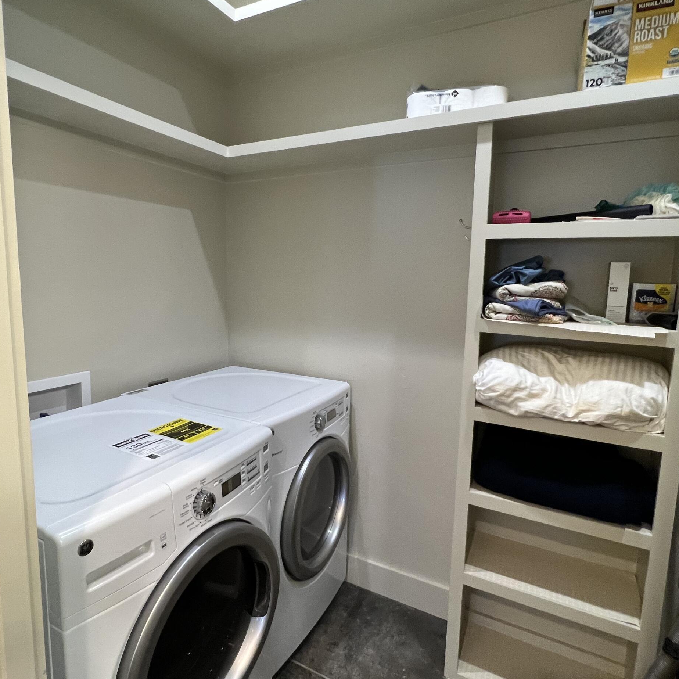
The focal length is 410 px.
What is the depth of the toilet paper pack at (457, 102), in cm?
148.8
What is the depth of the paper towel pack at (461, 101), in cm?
148.8
